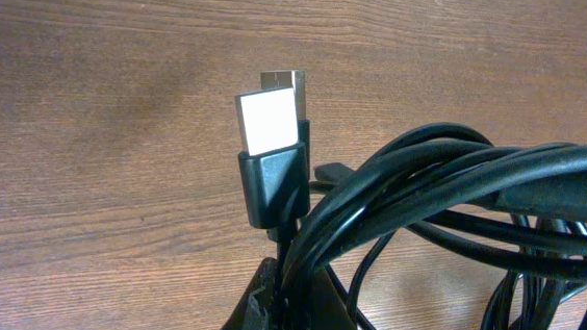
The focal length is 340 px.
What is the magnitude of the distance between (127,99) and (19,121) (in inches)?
2.77

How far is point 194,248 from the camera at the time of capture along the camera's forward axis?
0.246 meters

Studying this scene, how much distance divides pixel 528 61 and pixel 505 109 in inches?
2.70

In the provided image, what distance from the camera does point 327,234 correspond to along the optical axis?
8.2cm

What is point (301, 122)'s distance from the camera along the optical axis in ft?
0.290

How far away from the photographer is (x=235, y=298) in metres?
0.248

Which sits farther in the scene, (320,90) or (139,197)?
(320,90)

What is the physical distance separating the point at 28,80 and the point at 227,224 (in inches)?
6.81

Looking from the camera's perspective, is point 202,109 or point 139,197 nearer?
point 139,197

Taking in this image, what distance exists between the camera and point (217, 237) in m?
0.251

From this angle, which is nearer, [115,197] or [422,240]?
[115,197]

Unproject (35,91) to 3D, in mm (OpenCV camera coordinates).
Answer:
(-182, -52, 238)

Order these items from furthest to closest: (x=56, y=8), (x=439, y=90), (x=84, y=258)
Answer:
(x=439, y=90) → (x=56, y=8) → (x=84, y=258)

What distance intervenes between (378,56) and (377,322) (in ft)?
0.751

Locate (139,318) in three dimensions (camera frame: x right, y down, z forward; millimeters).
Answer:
(-104, 104, 232)

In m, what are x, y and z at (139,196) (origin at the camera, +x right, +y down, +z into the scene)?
(-0.110, 0.022, 0.244)

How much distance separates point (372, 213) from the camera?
0.081 m

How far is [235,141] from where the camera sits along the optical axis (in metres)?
0.266

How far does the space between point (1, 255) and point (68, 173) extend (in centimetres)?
6.3

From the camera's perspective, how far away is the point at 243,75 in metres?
0.276

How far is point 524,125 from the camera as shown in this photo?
33.6 centimetres

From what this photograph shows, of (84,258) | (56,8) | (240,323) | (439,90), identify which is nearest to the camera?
(240,323)

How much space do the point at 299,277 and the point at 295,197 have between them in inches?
0.81
